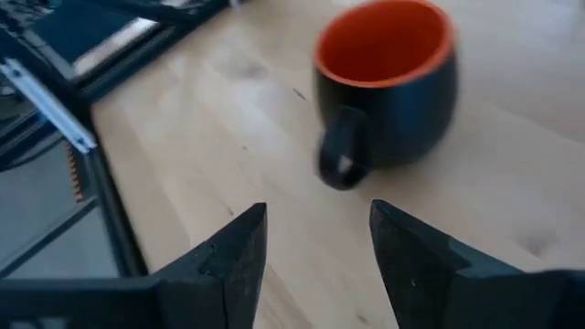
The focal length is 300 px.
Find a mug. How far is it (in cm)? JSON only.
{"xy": [387, 60], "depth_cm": 23.8}
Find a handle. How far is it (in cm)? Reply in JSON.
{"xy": [344, 153], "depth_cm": 18.5}
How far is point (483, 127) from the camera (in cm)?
24.9
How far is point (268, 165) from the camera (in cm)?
30.2
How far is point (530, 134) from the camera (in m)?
0.233
